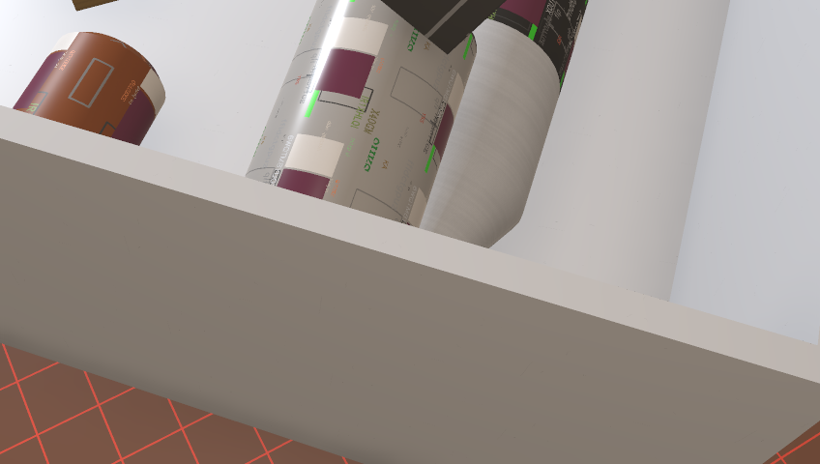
What depth does the camera see the can at x=364, y=111 at?
=> 351 mm.
What depth does the camera see point x=540, y=402 at?
=> 299 mm.
What depth does the camera see point x=507, y=211 at?
=> 438 mm.
What depth does the camera see point x=476, y=185 at?
=> 423 mm.
What depth does the camera see point x=565, y=168 at?
=> 520 mm.
What depth does the camera see point x=359, y=63 at?
=> 357 mm.
Depth of point x=594, y=206 from the viewer?
=> 508 mm.
Could you estimate how far point x=516, y=47 is from the camera?
=> 453 mm.
